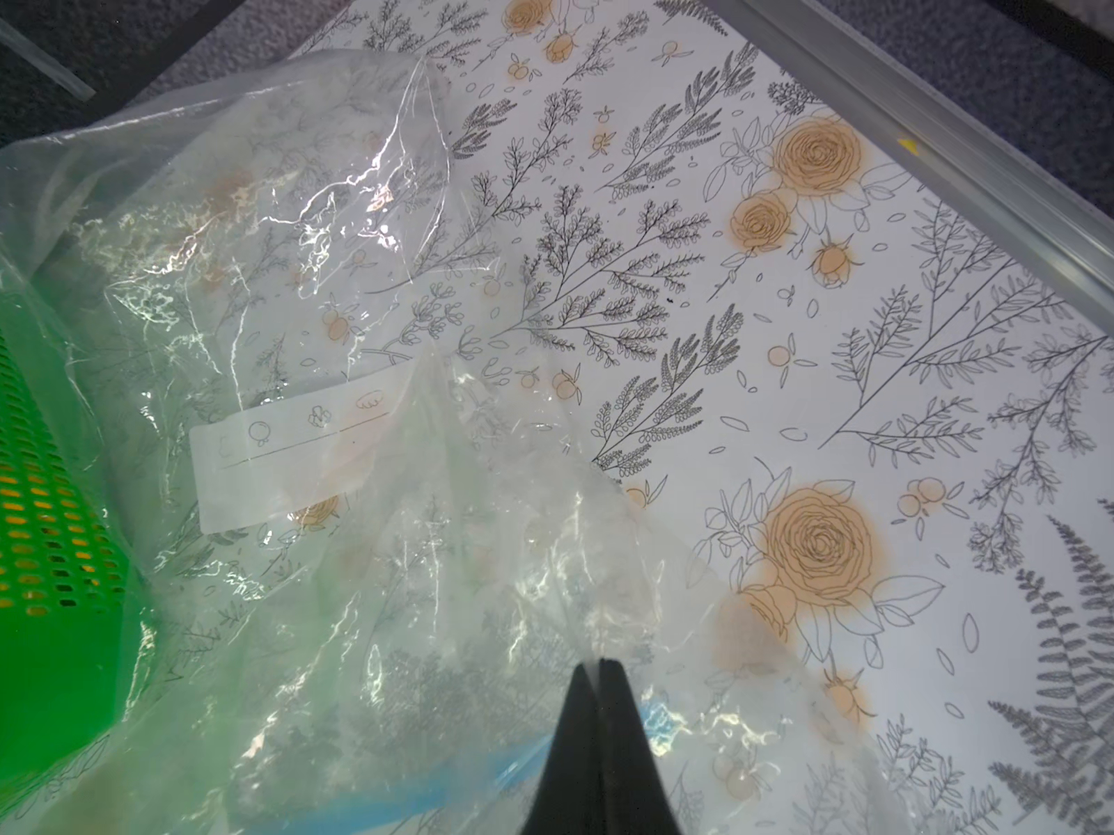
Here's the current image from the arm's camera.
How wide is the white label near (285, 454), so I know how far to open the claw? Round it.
6 cm
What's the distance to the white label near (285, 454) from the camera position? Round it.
26 cm
